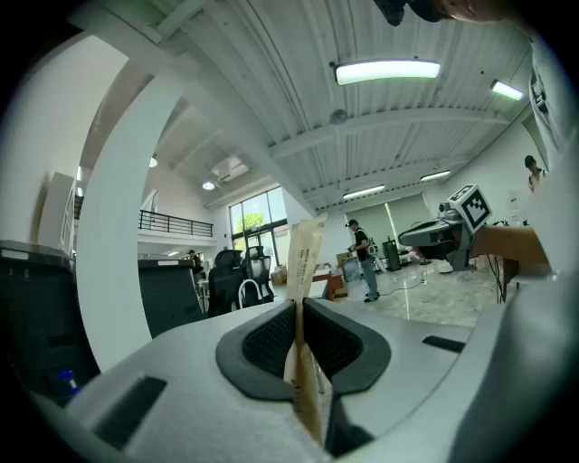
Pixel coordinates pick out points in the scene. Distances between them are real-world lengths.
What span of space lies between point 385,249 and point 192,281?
5.476 metres

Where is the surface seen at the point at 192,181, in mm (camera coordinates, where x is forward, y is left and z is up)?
(6116, 5379, 2692)

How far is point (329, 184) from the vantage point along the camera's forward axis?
361.2cm

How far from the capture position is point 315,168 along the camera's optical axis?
9.105ft

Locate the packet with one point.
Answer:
(303, 270)

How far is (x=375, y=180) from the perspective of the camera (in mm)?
3383

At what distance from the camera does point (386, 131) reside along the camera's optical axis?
178.9 cm

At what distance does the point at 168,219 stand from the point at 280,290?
238.79 inches

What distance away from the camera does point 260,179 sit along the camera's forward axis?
6188mm

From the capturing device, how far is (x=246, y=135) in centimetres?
136.7

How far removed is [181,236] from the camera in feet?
18.338

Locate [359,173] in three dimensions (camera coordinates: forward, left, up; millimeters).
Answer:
(3210, -1740, 1527)

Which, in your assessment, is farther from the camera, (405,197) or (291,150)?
(405,197)

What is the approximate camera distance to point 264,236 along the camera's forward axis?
6389 millimetres

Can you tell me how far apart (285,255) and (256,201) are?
124.98 inches

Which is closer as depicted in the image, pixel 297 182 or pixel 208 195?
pixel 297 182

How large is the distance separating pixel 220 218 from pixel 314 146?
690.7 centimetres
